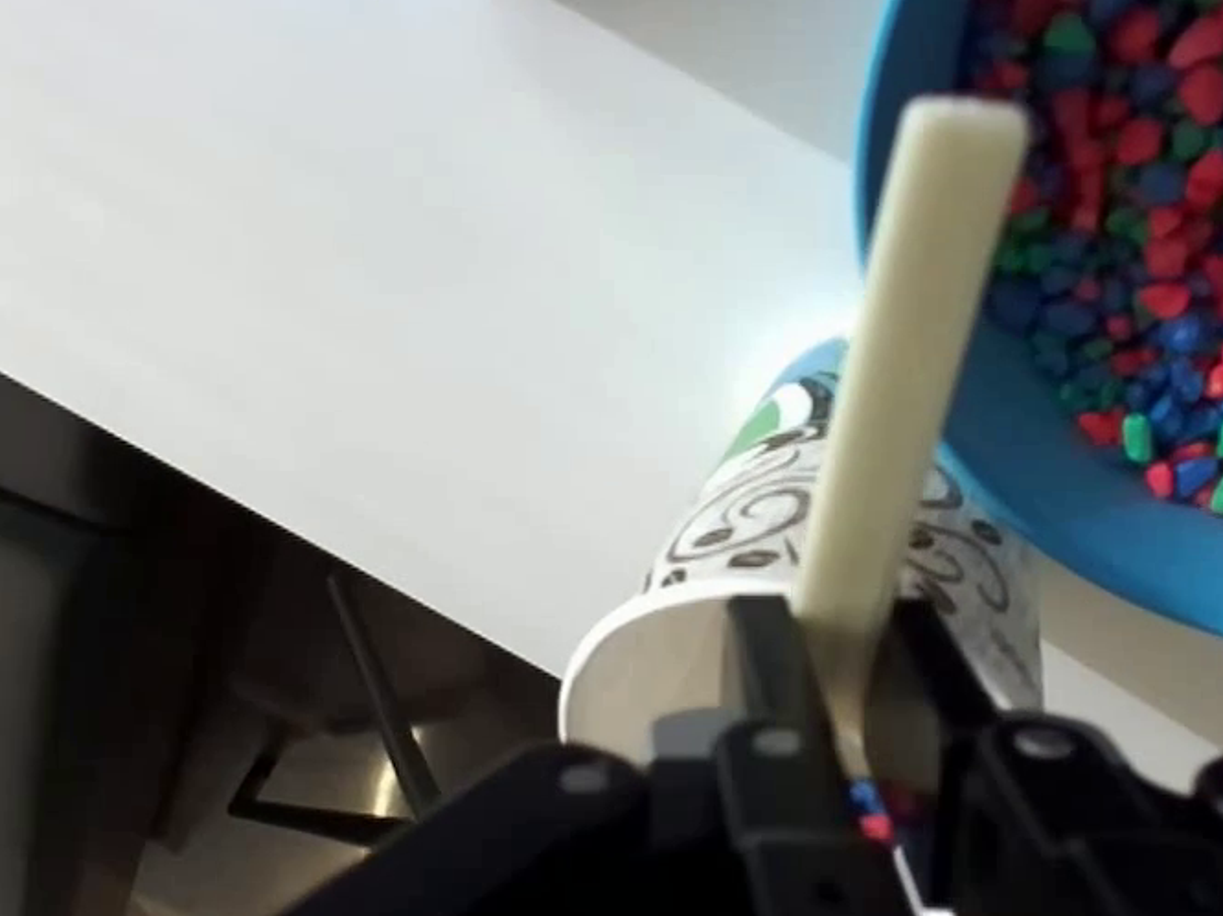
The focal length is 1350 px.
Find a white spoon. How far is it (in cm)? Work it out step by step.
Position in the image: (909, 344)
Edges: (832, 417), (939, 442)
Apparent size = √((939 - 832)² + (442 - 417)²) = 110 px
Physical size ≈ 1.2 cm
Depth = focal length · physical size / apparent size = 1350 · 1.2 / 110 = 14.7 cm
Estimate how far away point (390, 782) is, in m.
1.84
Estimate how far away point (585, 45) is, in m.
0.28
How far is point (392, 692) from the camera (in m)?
1.72
